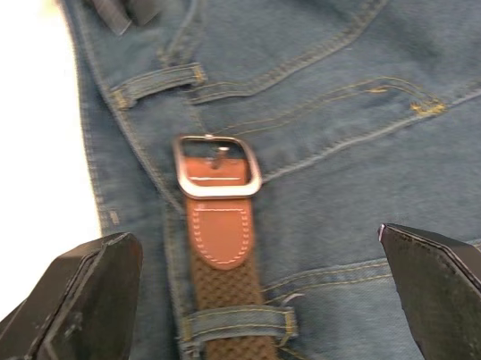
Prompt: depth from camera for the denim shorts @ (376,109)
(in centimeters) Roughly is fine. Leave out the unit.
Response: 19

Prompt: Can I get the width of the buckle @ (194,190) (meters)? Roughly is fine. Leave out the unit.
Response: 0.04

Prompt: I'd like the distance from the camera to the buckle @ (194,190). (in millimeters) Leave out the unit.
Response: 164

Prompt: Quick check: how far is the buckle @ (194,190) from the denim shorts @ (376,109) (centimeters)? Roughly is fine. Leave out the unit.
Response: 11

